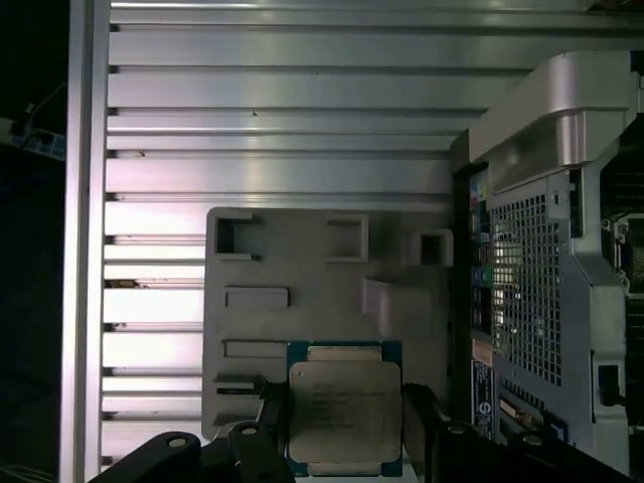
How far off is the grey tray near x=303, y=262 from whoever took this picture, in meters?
It's about 0.355 meters away.
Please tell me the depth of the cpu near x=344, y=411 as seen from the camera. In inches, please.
It's 5.9 inches away.
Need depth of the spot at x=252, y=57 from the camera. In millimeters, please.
Somewhere near 367 millimeters.
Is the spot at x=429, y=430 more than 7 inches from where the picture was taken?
No
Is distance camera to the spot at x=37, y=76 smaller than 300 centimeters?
Yes
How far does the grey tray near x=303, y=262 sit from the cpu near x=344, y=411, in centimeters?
Straight line: 21.1 centimeters.
